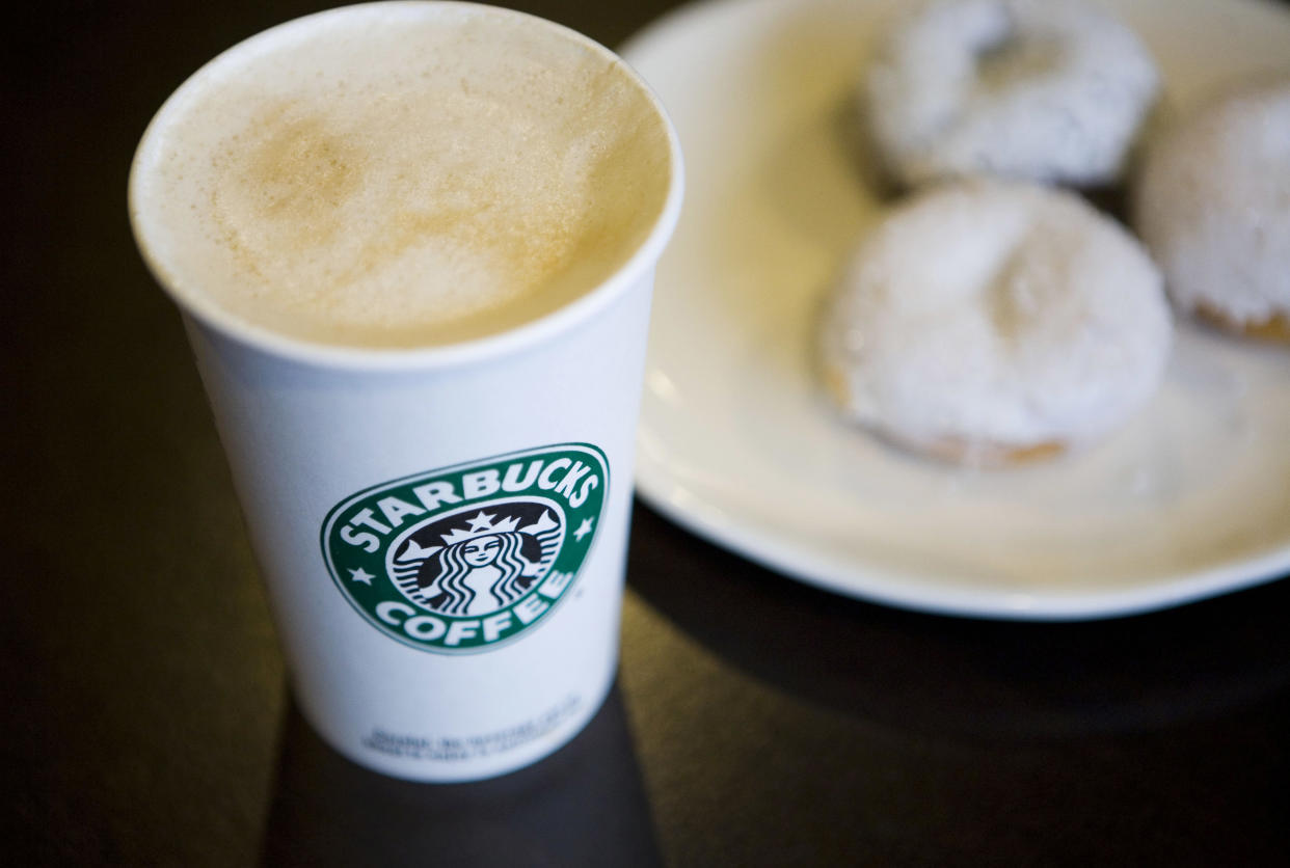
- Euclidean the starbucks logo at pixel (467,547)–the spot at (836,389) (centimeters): 16.7
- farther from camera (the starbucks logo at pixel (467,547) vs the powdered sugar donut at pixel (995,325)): powdered sugar donut
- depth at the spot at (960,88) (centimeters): 47.4
